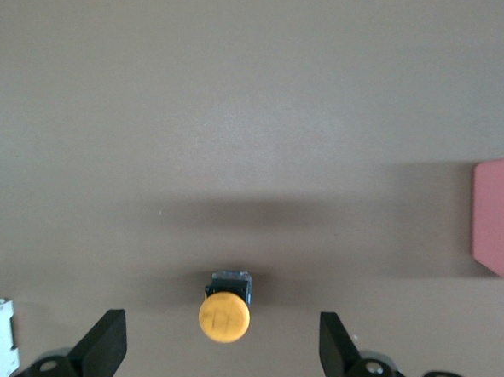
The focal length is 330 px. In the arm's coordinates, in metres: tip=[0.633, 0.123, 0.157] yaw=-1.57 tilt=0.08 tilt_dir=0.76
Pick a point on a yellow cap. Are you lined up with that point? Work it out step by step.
Yellow cap: at (224, 317)
Going straight down, the gripper lands at: (244, 251)
Error right in the picture ~ -0.011 m
Error up in the picture ~ -0.034 m
Picture right, in the arm's axes = (cos(yaw), sin(yaw)) = (cos(-1.57), sin(-1.57)) = (0.001, -1.000)
Picture up, in the arm's axes = (-sin(yaw), cos(yaw)) = (1.000, 0.001)
Move = error right * picture right + error up * picture up = -0.011 * (0.001, -1.000) + (-0.034) * (1.000, 0.001) = (-0.034, 0.011) m
Target = tip + move = (0.633, 0.123) + (-0.034, 0.011) = (0.599, 0.134) m
Distance to move = sqrt((-0.034)**2 + 0.011**2) = 0.036 m
Lined up (within 0.02 m)? 0.036 >= 0.02, so no
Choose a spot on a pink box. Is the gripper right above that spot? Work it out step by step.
Pink box: at (497, 223)
Going straight down, the gripper lands at: (244, 251)
Error right in the picture ~ 0.215 m
Error up in the picture ~ 0.031 m
Picture right, in the arm's axes = (cos(yaw), sin(yaw)) = (cos(-1.57), sin(-1.57)) = (0.001, -1.000)
Picture up, in the arm's axes = (-sin(yaw), cos(yaw)) = (1.000, 0.001)
Move = error right * picture right + error up * picture up = 0.215 * (0.001, -1.000) + 0.031 * (1.000, 0.001) = (0.031, -0.215) m
Target = tip + move = (0.633, 0.123) + (0.031, -0.215) = (0.664, -0.092) m
Distance to move = sqrt(0.031**2 + (-0.215)**2) = 0.217 m
Lined up (within 0.02 m)? 0.217 >= 0.02, so no
